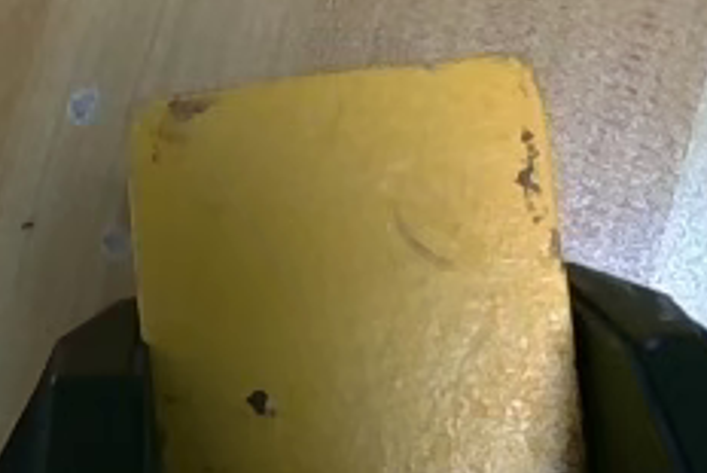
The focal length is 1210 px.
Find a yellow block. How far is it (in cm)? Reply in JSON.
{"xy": [364, 303], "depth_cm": 10.9}
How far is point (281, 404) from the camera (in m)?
0.11
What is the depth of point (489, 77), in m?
0.11
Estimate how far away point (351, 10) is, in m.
0.15
